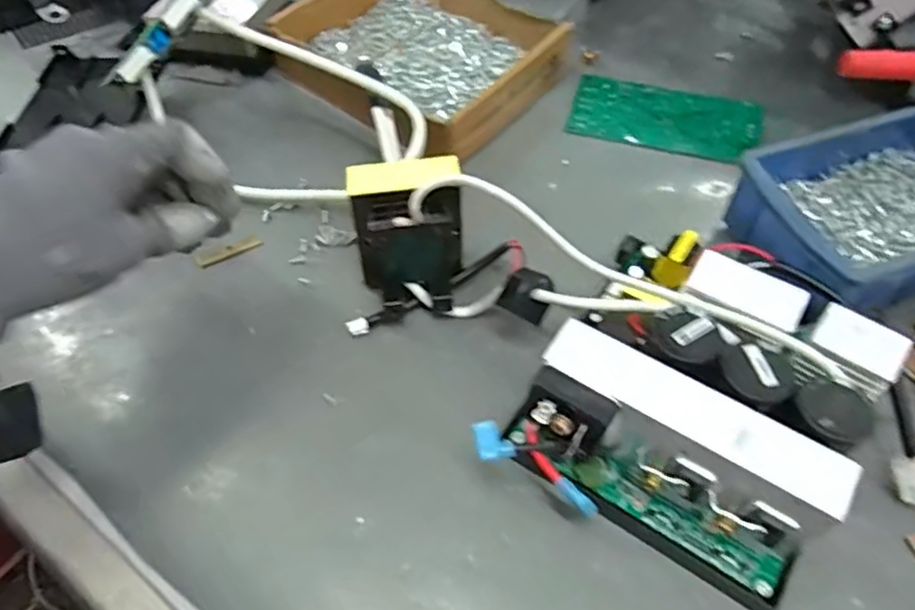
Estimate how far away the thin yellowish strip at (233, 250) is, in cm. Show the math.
Edges: (194, 263), (261, 240)
Physical size ≈ 4.2 cm
Size in pixels = sqrt((261 - 194)^2 + (263 - 240)^2) = 71 px
Focal length ≈ 640 px
Distance from the camera = focal length * physical size / size in pixels = 640 * 4.2 / 71 = 37.9 cm
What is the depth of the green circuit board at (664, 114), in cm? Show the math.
Edges: (572, 103), (761, 138)
Physical size ≈ 13.2 cm
Size in pixels = sqrt((761 - 572)^2 + (138 - 103)^2) = 192 px
Distance from the camera = focal length * physical size / size in pixels = 640 * 13.2 / 192 = 44.0 cm
